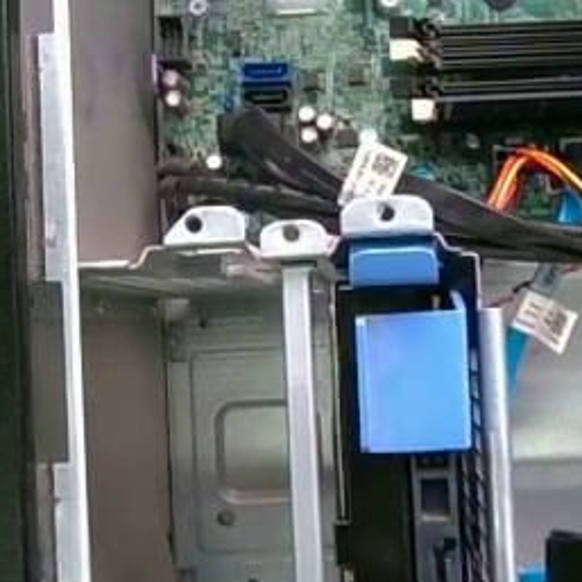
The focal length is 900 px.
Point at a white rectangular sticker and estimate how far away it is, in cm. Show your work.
Pixel: (540, 318)
Edge pixels: (519, 308), (571, 334)
Apparent size = √((571 - 519)² + (334 - 308)²) = 58 px
True size ≈ 1.8 cm
Depth = focal length · true size / apparent size = 900 · 1.8 / 58 = 27.9 cm
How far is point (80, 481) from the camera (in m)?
0.158
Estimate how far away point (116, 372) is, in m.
0.259
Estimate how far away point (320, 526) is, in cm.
17.2
